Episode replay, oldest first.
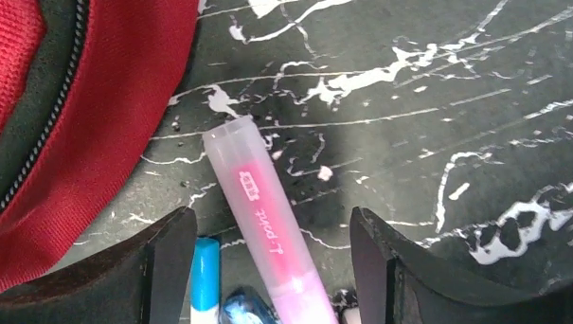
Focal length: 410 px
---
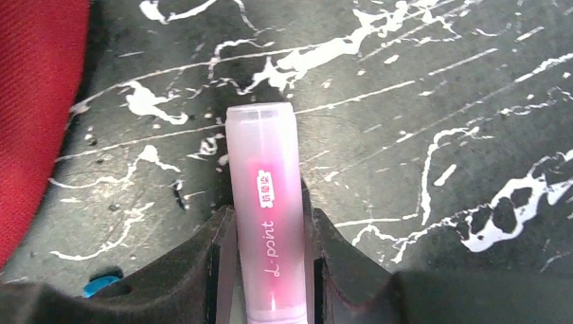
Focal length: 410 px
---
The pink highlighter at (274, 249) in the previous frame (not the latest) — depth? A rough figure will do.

17 cm, roughly.

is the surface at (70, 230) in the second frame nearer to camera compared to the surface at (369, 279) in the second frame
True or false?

False

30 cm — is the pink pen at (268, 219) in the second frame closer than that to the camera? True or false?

True

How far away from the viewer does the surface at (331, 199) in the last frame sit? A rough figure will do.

The depth is 16 cm.

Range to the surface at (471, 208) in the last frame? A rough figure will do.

It's about 17 cm away.

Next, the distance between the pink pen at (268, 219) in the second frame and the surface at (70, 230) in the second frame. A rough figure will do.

Straight line: 7 cm.

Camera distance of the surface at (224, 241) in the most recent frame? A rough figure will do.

It's 11 cm away.

